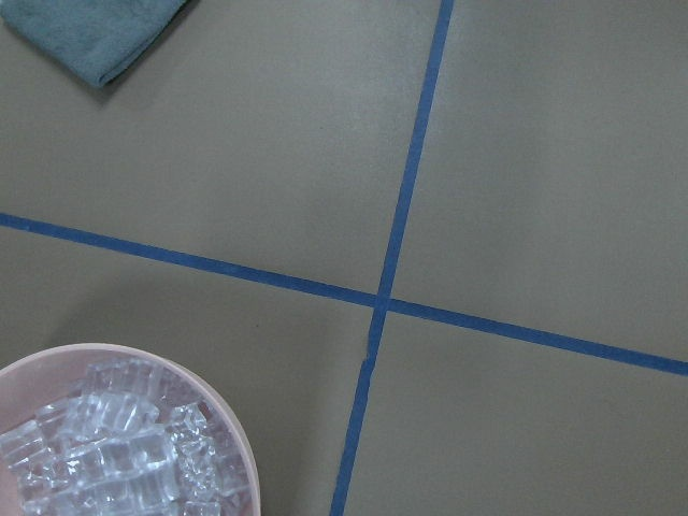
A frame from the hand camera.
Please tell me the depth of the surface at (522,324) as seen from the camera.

37.8 centimetres

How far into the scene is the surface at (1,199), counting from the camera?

40.3 centimetres

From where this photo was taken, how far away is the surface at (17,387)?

30.9 centimetres

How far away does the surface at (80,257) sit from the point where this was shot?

39.5 centimetres

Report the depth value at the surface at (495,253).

38.5 centimetres

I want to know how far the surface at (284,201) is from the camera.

39.5 centimetres

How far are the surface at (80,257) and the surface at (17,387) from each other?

11.8 centimetres

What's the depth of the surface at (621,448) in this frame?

36.6 centimetres

